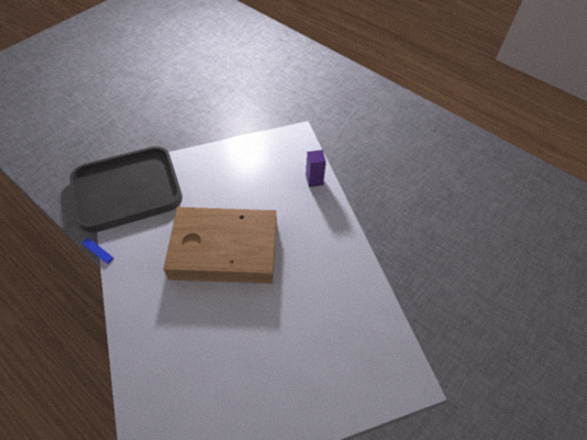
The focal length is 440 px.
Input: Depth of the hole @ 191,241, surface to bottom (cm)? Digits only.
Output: 0.6
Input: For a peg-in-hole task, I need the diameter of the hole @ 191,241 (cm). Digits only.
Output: 2.9
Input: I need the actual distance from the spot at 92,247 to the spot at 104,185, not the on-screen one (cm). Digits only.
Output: 12.7
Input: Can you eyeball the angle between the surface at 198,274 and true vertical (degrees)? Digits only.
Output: 2
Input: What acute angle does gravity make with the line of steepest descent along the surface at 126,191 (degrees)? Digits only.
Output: 90
